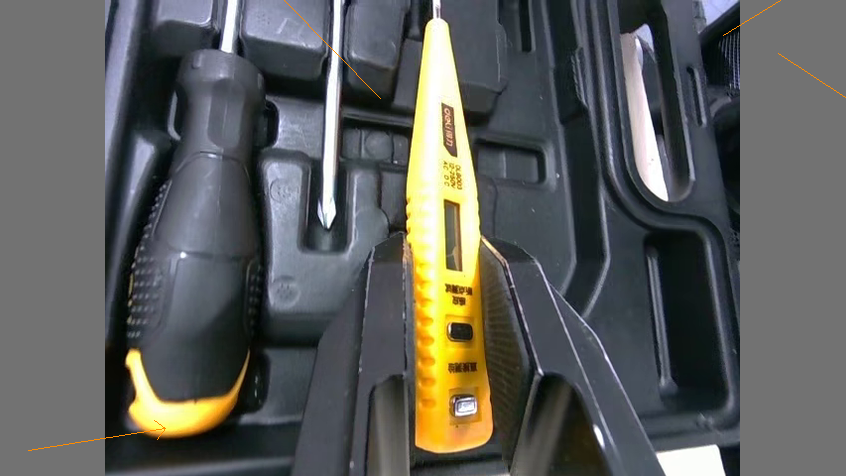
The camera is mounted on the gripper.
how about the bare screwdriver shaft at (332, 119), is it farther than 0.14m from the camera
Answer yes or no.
No

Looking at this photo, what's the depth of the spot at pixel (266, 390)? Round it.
Roughly 0.09m

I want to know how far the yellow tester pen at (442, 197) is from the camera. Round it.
Roughly 0.10m

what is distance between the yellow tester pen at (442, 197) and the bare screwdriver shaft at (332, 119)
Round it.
Roughly 0.04m

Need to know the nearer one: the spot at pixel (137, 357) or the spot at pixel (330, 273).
The spot at pixel (137, 357)

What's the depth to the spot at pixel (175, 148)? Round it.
Roughly 0.09m

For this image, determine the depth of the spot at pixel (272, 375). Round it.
Roughly 0.09m

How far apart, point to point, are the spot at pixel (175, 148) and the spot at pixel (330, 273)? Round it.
Roughly 0.05m

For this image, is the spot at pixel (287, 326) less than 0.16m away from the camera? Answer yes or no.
Yes

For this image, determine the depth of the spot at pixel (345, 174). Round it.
Roughly 0.11m

